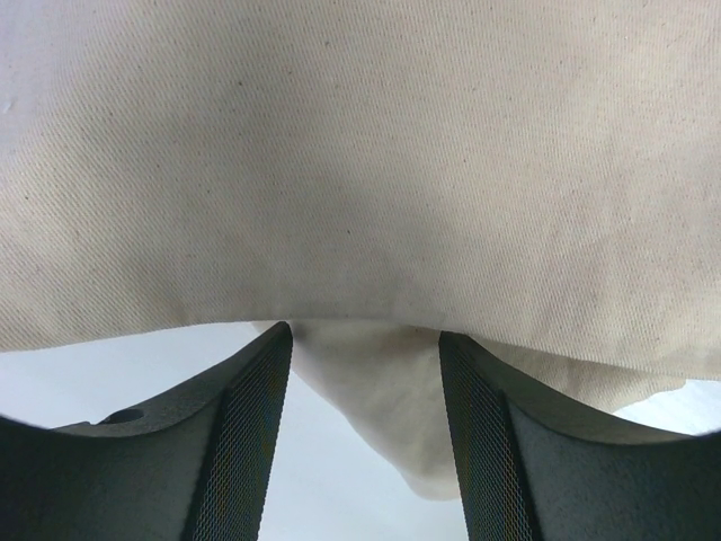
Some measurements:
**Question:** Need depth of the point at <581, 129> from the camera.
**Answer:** about 11.4 centimeters

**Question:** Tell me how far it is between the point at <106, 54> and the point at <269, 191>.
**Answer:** about 4.3 centimeters

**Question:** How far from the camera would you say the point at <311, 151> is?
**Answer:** about 10.5 centimeters

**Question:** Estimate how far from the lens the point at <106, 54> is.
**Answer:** about 9.0 centimeters

